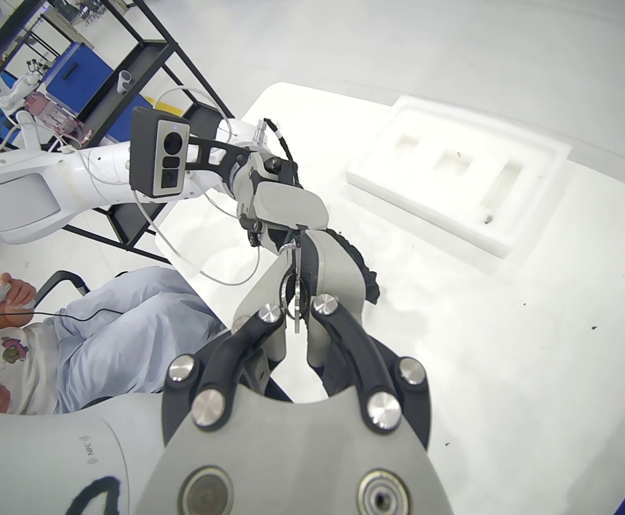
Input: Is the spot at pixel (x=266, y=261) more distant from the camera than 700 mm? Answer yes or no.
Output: No.
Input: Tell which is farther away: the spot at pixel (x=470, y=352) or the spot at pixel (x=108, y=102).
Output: My answer is the spot at pixel (x=108, y=102).
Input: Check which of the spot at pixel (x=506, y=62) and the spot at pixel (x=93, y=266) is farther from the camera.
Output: The spot at pixel (x=93, y=266), by depth.
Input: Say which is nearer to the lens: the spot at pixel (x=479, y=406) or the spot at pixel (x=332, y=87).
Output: The spot at pixel (x=479, y=406).
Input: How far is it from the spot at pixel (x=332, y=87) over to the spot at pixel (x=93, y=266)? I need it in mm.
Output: Roughly 2033 mm.
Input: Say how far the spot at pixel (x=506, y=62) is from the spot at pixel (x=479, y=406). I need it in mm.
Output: Approximately 1563 mm.
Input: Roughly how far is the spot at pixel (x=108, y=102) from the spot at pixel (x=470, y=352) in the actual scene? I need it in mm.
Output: About 1285 mm, straight-line.
